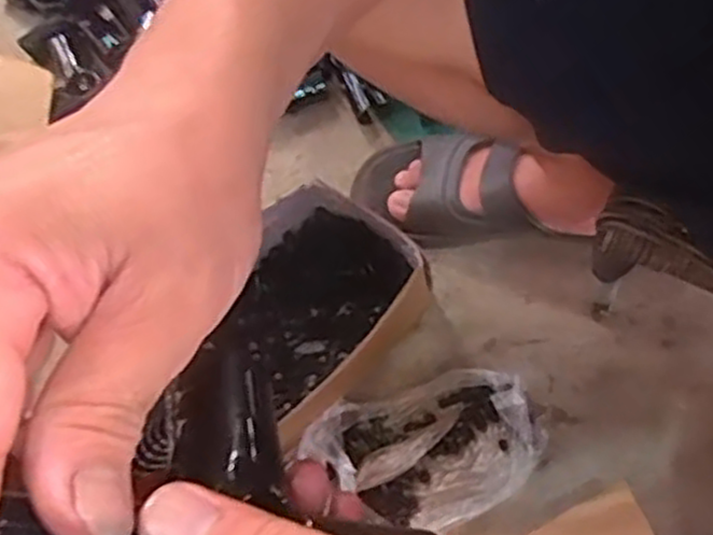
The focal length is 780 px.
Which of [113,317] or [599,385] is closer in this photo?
[113,317]

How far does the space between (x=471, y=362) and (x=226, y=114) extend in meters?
0.50

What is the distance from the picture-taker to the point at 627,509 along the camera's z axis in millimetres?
522

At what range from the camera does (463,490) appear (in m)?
0.66

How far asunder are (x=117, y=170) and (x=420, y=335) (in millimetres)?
527

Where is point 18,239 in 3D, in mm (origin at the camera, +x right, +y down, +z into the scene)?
(-74, -6, 195)

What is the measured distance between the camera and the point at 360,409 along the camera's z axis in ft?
2.26

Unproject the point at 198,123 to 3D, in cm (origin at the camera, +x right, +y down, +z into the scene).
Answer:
(-4.2, -4.0, 23.0)

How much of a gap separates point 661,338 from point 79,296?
594mm

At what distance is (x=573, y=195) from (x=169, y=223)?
0.49 metres

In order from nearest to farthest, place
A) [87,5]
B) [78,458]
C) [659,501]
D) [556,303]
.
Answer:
1. [78,458]
2. [659,501]
3. [556,303]
4. [87,5]

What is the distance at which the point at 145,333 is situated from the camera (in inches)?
8.24

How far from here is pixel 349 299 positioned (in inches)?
28.09

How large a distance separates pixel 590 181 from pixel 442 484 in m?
0.29

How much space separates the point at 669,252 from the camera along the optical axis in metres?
0.51

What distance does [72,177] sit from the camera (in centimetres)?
20.8

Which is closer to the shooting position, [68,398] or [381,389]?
[68,398]

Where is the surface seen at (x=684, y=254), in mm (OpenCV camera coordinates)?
(224, -9, 503)

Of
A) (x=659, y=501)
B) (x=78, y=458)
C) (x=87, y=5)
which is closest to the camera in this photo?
(x=78, y=458)

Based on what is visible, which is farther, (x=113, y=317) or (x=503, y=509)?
(x=503, y=509)

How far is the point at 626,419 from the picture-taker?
664mm

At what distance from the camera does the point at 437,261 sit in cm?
73.9

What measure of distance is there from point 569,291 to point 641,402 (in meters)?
0.12
